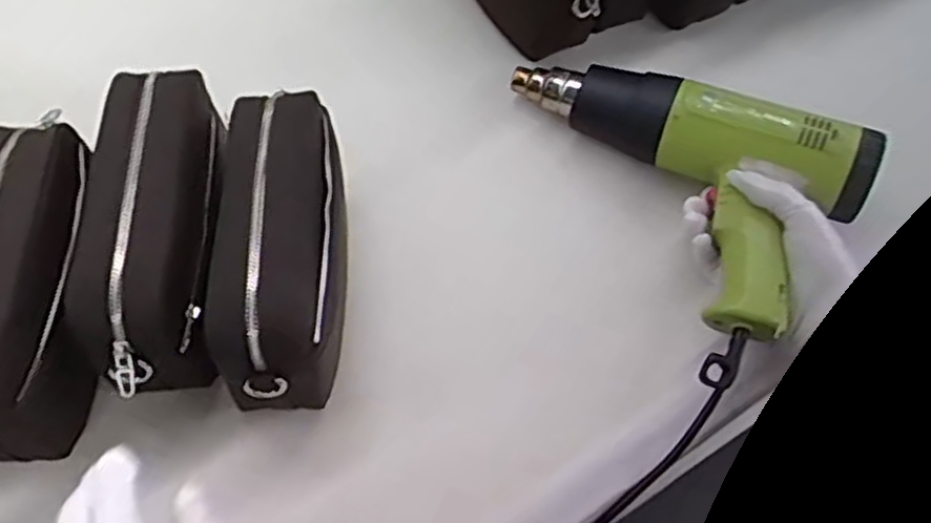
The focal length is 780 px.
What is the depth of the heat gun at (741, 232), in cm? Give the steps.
Edges: (511, 78), (876, 178)
Actual size ≈ 28.0 cm
Size in pixels = √((876 − 511)² + (178 − 78)²) = 378 px
Distance from the camera = focal length × actual size / size in pixels = 780 × 28.0 / 378 = 57.8 cm
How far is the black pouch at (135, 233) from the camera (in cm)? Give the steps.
Edges: (151, 72), (141, 392)
Actual size ≈ 20.3 cm
Size in pixels = √((151 − 141)² + (392 − 72)²) = 320 px
Distance from the camera = focal length × actual size / size in pixels = 780 × 20.3 / 320 = 49.5 cm
